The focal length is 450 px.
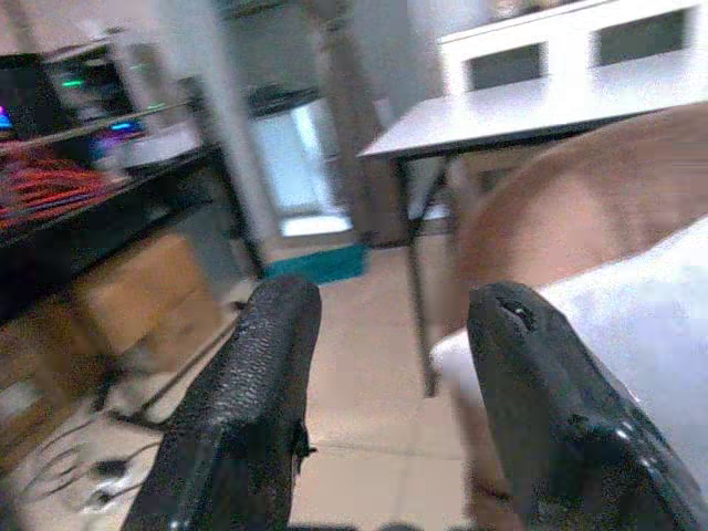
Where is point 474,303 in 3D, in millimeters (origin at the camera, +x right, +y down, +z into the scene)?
(25, 8, 99)

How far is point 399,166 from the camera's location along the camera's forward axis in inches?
38.84

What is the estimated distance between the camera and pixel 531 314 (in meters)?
0.078

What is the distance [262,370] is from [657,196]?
750 millimetres

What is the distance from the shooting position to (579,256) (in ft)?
2.040

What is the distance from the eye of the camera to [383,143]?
3.381 feet

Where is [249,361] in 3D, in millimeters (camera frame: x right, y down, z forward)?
(-16, 14, 65)

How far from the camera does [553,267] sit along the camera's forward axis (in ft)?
1.928

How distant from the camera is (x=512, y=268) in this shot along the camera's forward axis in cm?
58.0

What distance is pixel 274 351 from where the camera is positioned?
6.8 cm

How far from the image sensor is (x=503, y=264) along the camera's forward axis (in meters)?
0.585

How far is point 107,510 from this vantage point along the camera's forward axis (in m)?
1.120

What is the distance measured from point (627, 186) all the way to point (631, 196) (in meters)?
0.016

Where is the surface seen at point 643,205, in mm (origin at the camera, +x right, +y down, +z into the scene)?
(413, -87, 656)
